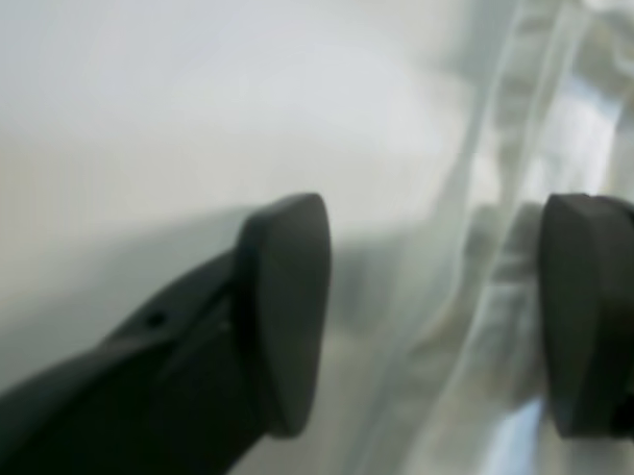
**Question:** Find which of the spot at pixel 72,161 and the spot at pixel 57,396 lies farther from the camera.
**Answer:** The spot at pixel 72,161.

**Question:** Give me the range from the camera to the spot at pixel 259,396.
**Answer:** 93 mm.

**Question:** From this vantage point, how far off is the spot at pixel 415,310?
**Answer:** 120 mm.

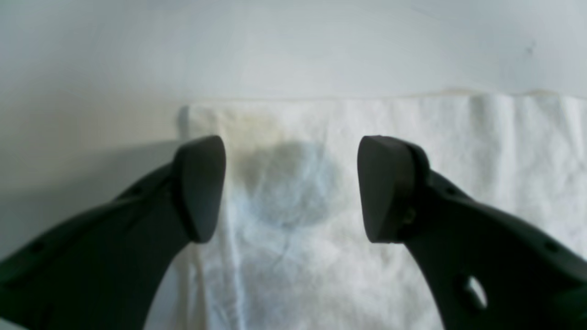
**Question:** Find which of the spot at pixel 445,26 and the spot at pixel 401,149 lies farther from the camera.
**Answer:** The spot at pixel 445,26.

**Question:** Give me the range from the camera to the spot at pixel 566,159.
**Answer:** 153 mm.

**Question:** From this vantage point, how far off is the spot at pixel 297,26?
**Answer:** 141 mm.

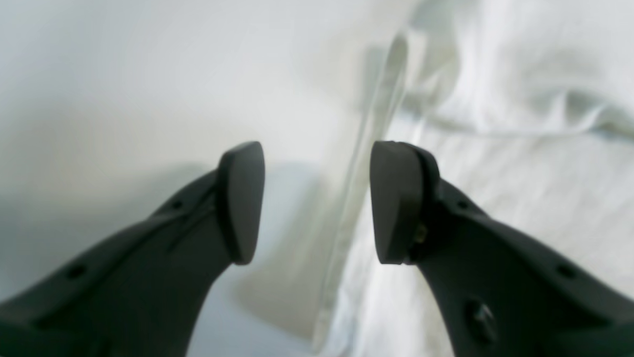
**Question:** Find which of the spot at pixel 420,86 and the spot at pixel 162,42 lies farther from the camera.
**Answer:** The spot at pixel 162,42.

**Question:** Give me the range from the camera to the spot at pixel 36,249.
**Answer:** 160 mm.

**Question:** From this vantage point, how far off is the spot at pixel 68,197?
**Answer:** 162 mm.

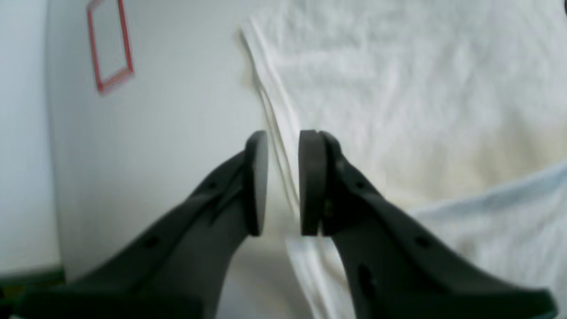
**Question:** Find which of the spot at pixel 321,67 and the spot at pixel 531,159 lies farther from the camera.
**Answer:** The spot at pixel 321,67.

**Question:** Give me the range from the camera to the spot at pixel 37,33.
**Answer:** 454 mm.

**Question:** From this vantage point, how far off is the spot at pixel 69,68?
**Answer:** 456 mm.

